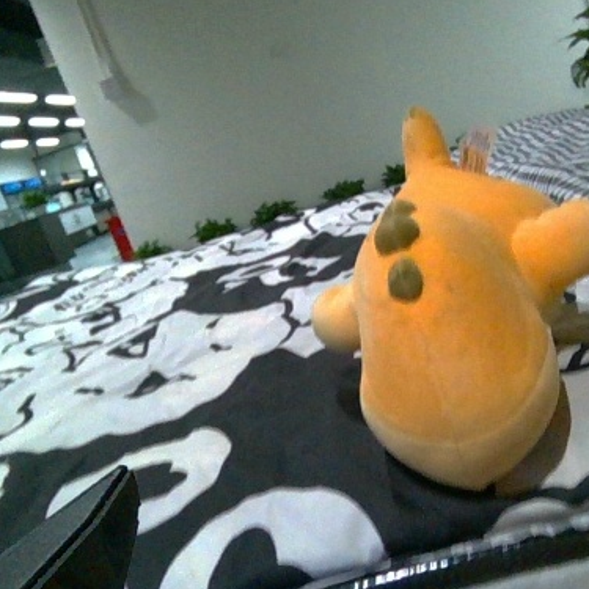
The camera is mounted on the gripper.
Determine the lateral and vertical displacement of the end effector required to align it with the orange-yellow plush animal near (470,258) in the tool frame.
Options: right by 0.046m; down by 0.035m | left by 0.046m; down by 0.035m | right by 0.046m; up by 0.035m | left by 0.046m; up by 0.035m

right by 0.046m; down by 0.035m

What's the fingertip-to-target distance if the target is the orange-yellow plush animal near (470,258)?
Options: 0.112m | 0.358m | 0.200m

0.200m

